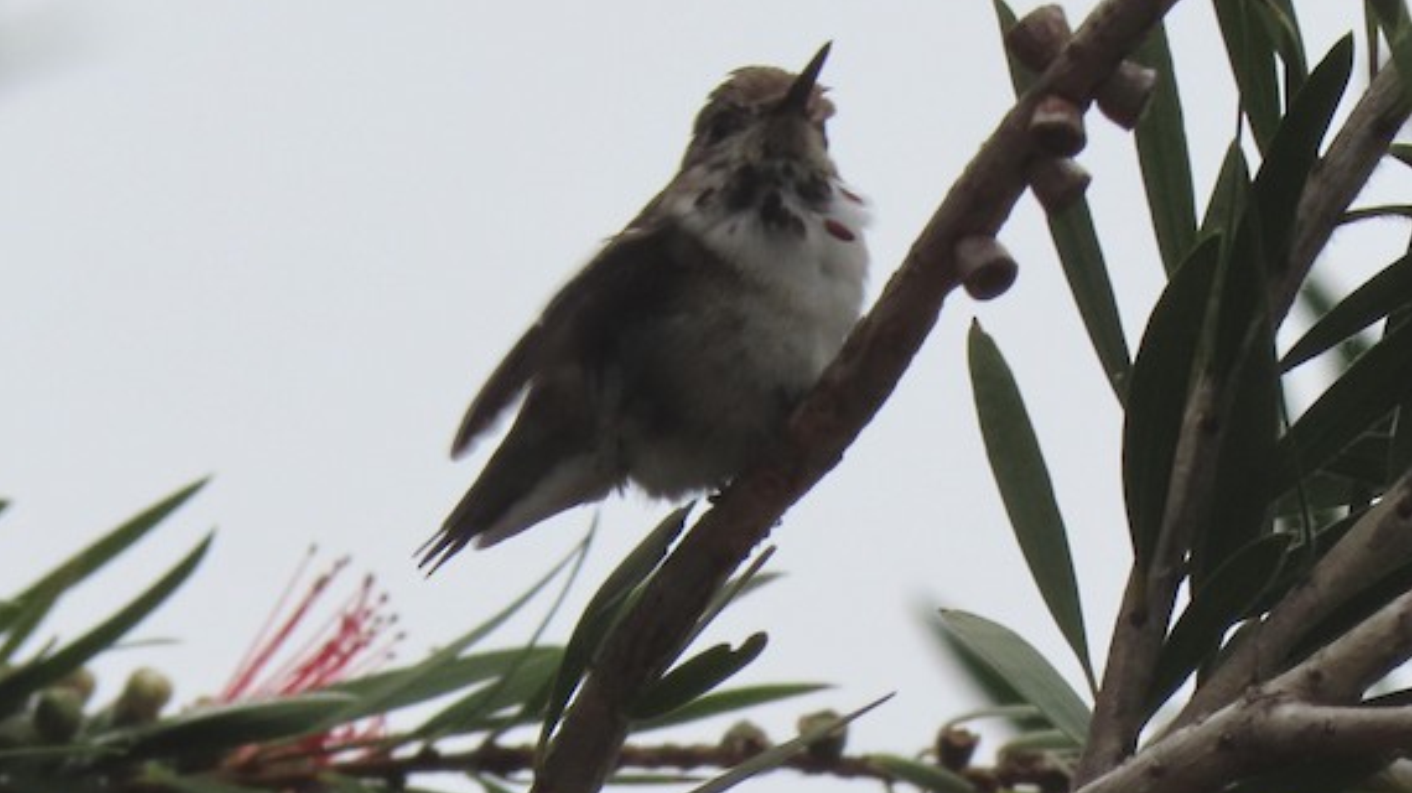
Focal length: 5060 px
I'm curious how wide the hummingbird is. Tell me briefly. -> Probably around 0.04 m.
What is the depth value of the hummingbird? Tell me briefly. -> Approximately 0.71 m.
